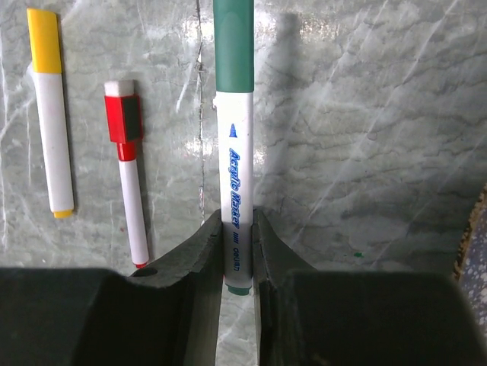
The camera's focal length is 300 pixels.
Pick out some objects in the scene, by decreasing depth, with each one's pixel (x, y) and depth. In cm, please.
- yellow marker: [42, 24], 15.2 cm
- red dry erase marker: [122, 104], 14.4 cm

